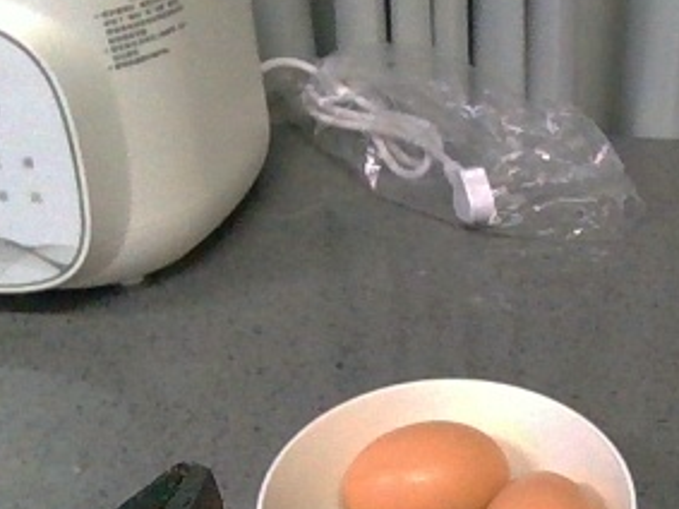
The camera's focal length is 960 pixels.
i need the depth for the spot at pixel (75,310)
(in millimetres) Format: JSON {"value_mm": 511}
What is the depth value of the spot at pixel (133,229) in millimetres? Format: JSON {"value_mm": 485}
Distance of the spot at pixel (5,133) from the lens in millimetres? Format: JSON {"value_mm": 446}
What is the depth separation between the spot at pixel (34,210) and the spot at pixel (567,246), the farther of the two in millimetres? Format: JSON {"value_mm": 70}
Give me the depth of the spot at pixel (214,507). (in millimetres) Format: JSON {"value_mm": 106}
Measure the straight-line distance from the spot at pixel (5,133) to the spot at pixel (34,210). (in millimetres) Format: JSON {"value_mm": 37}
